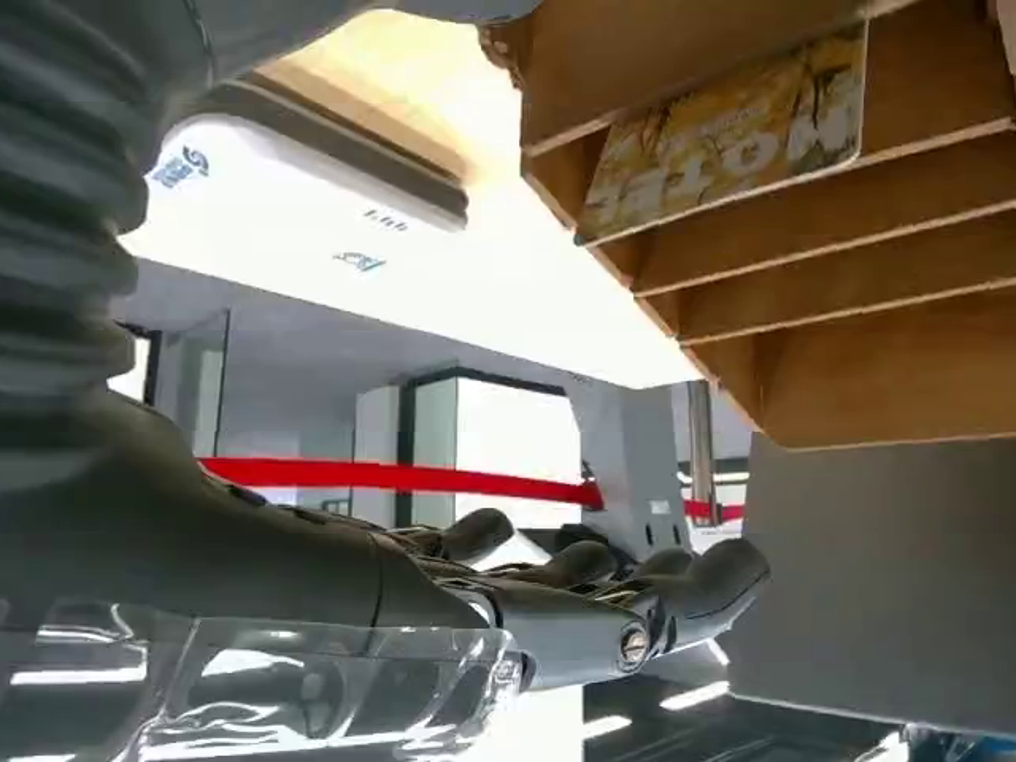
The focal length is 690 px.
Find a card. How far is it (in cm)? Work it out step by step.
Location: (732, 130)
Edges: (593, 179), (864, 89)
Apparent span = sqrt((864 - 593)**2 + (179 - 89)**2) = 286 px
True span ~ 5.4 cm
Distance = focal length * true span / apparent span = 690 * 5.4 / 286 = 13.0 cm
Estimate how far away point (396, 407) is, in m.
4.095
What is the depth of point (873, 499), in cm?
31.6
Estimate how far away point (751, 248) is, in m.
0.178
